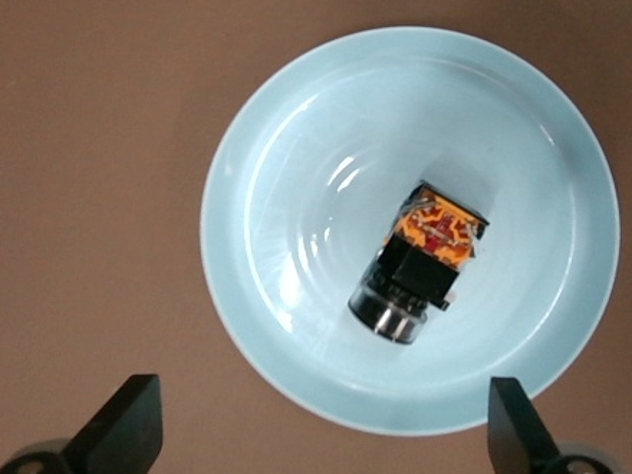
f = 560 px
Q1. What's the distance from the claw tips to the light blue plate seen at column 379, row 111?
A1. 13.5 cm

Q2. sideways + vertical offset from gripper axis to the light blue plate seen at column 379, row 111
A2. right: 1.9 cm / up: 9.3 cm

